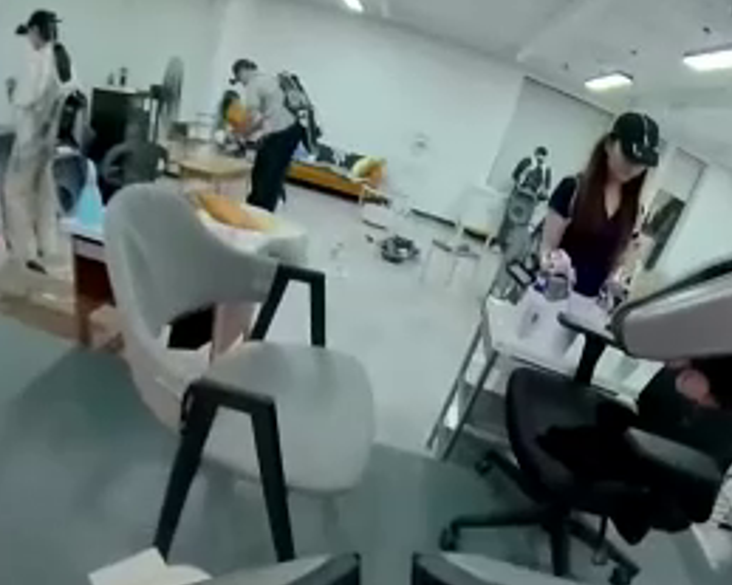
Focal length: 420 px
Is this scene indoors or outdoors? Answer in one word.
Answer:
Indoors
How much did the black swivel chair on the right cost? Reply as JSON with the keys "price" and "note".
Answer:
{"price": null, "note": "The photo can't show what the chair cost."}
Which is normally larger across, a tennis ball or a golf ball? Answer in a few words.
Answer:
A tennis ball
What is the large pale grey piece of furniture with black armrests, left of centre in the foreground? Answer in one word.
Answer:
Chair
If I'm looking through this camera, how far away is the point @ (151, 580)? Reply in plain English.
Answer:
From the lens, the point @ (151, 580) is about 1.6 feet away.
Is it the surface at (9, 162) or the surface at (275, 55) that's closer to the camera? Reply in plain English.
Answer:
In this photo, of the surface at (9, 162) and the surface at (275, 55), the one closer to the camera is the surface at (9, 162).
